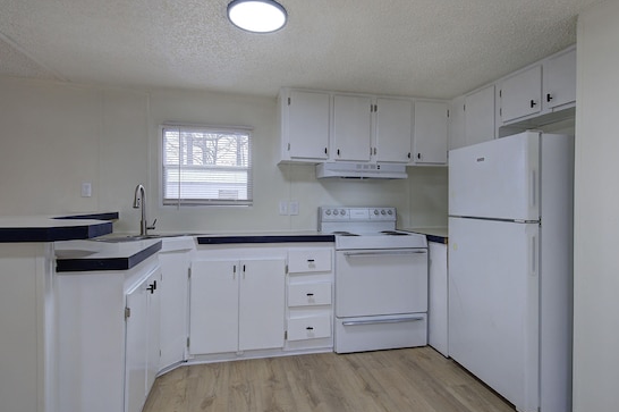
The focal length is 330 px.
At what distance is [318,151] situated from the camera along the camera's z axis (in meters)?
2.84

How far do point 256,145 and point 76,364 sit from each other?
7.04 ft

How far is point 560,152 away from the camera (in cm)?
188

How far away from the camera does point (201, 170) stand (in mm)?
2977

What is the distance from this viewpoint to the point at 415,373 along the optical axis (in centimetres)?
234

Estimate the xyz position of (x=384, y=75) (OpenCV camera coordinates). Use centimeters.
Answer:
(58, -100, 257)

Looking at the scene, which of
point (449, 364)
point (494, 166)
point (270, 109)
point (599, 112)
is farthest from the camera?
point (270, 109)

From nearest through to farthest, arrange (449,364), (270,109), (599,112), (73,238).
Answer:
(73,238), (599,112), (449,364), (270,109)

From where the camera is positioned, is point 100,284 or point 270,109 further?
point 270,109

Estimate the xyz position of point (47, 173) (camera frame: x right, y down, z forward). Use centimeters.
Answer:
(-215, -27, 274)

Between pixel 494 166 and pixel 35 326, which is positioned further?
pixel 494 166

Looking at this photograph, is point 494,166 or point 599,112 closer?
point 599,112

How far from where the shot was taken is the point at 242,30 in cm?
187

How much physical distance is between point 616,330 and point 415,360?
1.30 m

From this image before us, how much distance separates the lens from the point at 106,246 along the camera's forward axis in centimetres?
169

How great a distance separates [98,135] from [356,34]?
2.28 metres

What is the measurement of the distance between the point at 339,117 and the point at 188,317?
1994mm

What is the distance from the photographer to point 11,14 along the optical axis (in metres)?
1.73

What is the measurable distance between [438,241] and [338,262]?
81 centimetres

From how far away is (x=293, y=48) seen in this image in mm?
2097

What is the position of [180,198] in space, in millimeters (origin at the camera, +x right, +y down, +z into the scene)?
(-1130, -70, 2939)

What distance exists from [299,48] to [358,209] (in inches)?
62.4

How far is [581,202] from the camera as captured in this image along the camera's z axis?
1740mm
